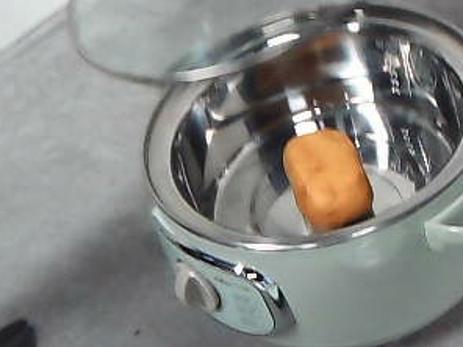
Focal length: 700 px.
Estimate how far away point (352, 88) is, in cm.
54.0
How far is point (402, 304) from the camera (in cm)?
43.6
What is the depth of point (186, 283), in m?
0.449
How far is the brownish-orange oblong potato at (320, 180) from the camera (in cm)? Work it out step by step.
Real size ~ 5.0 cm
Edges: (293, 190), (361, 166)
Apparent size = sqrt((361 - 293)**2 + (190 - 166)**2) = 72 px
Distance = focal length * real size / apparent size = 700 * 5.0 / 72 = 48.6 cm
